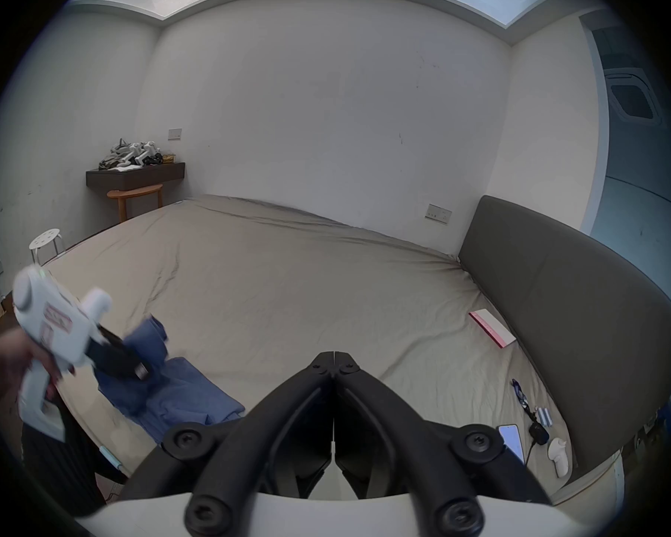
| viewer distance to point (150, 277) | 51 cm |
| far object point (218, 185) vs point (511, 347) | point (218, 185) |
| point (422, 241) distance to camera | 139 cm |
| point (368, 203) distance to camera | 134 cm |
